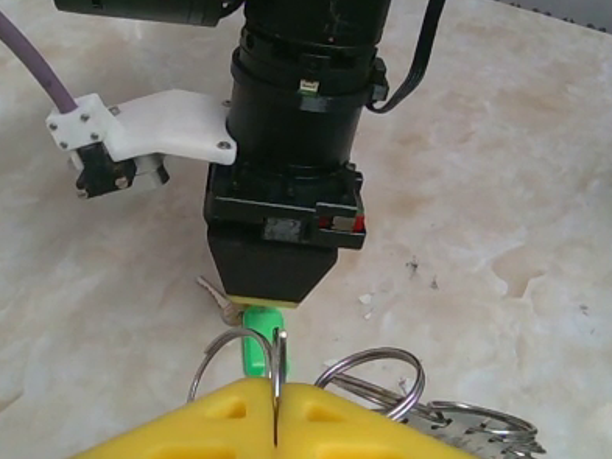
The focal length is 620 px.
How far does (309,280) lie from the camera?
0.289 meters

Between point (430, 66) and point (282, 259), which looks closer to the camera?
point (282, 259)

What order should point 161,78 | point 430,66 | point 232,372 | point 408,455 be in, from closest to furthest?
point 408,455, point 232,372, point 161,78, point 430,66

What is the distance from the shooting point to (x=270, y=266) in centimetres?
27.6

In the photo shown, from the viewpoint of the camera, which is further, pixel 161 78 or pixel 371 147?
pixel 161 78

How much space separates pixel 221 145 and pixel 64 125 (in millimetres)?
64

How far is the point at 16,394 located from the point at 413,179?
0.278 meters

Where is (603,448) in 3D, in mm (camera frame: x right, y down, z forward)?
(143, 106, 309)

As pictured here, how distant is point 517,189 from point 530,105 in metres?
0.108

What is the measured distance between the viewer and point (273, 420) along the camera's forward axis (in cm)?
8.0

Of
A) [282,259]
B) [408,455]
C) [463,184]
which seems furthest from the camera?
[463,184]

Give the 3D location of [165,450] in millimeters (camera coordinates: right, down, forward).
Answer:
(-17, 26, 73)

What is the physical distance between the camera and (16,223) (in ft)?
1.206

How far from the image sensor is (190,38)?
1.737 ft

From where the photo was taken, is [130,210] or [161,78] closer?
[130,210]

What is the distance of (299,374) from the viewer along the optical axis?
1.048ft

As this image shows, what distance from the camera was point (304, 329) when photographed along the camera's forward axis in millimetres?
338

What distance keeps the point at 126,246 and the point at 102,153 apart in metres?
0.124

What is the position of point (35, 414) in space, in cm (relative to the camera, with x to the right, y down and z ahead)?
(-12.9, 8.8, 29.0)

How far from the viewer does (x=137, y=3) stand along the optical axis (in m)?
0.199

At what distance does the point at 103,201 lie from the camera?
1.270 feet

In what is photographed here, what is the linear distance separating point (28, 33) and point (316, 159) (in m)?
0.390

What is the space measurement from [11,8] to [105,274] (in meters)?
0.335
